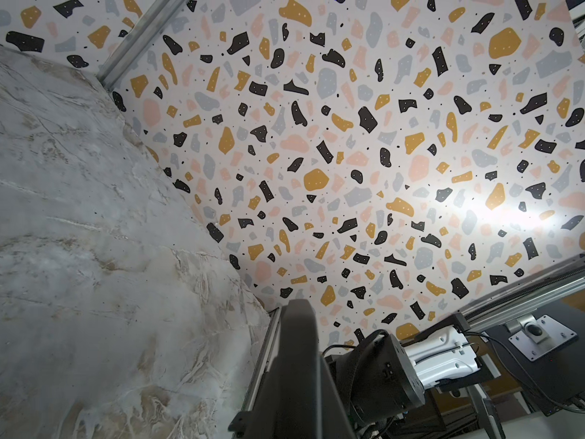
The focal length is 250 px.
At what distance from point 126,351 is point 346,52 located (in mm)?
687

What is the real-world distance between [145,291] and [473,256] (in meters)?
0.78

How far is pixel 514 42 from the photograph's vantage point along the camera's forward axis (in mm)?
560

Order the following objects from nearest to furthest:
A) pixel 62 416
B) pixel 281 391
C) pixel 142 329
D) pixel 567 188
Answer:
pixel 281 391, pixel 62 416, pixel 142 329, pixel 567 188

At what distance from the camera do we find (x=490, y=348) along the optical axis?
729mm

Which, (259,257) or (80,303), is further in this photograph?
(259,257)

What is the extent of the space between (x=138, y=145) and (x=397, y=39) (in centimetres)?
63.8

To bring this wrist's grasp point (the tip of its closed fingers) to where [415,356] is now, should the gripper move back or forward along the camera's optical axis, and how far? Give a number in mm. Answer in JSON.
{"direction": "forward", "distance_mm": 237}

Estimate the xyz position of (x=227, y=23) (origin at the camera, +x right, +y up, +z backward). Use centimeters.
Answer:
(-14.9, 42.0, -59.2)

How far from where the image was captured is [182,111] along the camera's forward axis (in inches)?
25.66

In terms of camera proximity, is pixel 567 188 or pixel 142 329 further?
pixel 567 188

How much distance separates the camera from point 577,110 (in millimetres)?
574

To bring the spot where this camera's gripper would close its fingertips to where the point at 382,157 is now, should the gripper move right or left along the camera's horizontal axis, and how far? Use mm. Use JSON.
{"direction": "right", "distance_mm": 232}

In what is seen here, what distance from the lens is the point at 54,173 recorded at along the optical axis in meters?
0.39

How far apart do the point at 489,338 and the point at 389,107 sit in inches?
23.57

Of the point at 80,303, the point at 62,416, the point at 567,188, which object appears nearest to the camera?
the point at 62,416

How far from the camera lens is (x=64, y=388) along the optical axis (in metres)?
0.27

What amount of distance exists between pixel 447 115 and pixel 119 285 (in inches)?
29.74

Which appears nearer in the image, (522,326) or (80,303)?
(80,303)

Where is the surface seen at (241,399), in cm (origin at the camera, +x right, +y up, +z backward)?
(-9.7, -32.2, -45.7)

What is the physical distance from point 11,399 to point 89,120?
458mm

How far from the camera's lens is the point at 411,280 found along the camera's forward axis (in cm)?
69.1

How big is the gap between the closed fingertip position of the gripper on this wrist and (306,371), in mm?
35

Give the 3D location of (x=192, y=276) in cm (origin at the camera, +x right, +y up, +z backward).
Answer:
(-20.9, -11.4, -51.6)

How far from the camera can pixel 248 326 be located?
0.59m

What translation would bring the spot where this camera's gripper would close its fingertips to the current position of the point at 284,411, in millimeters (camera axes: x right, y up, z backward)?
(-2, 13, 35)

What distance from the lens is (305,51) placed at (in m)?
0.59
